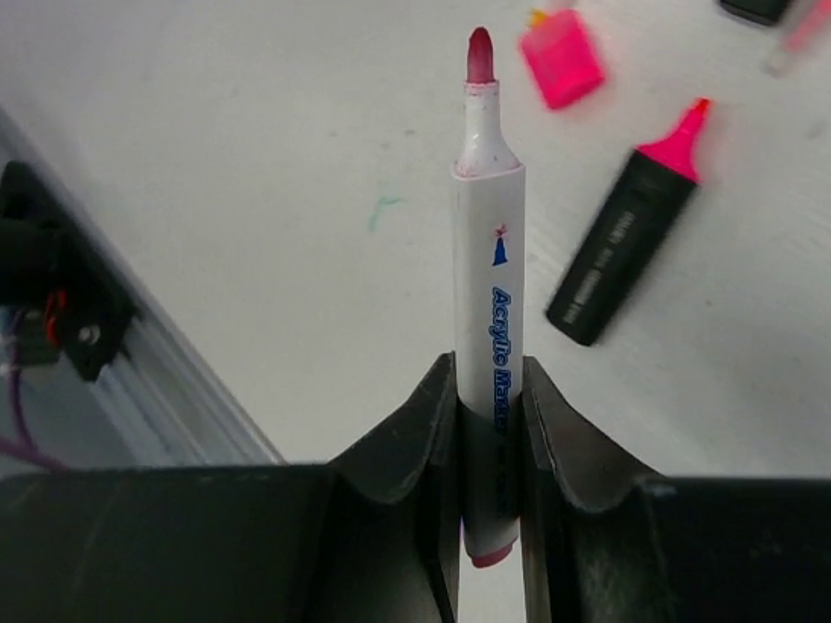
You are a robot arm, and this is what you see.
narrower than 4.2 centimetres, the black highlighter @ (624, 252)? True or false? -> true
